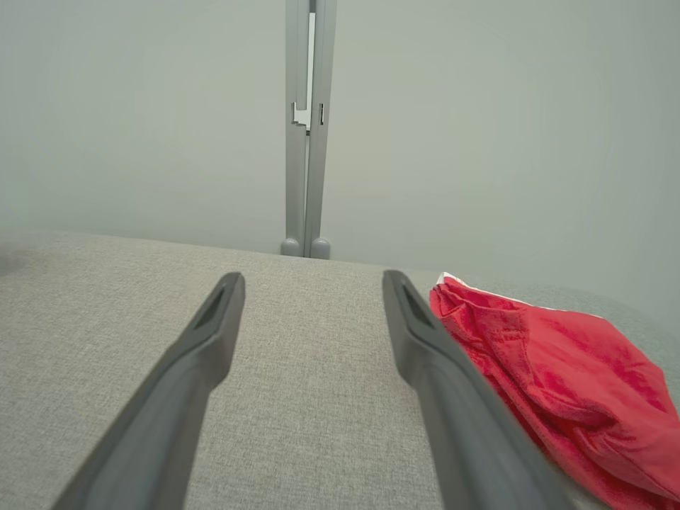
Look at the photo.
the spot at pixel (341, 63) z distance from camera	21 inches
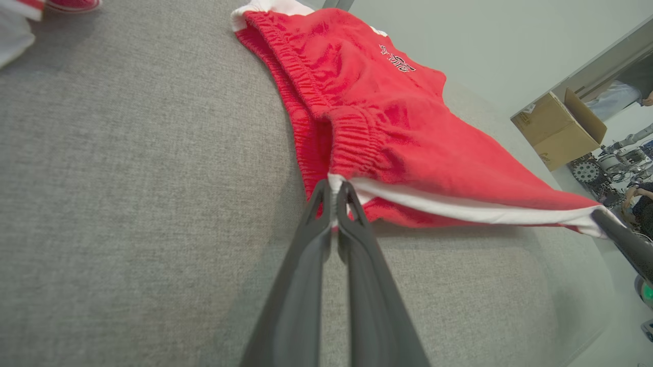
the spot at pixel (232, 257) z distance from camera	4 inches
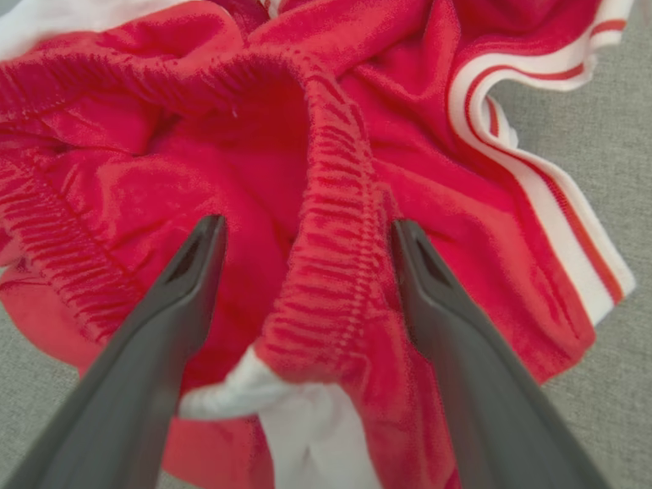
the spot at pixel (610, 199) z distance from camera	6 inches
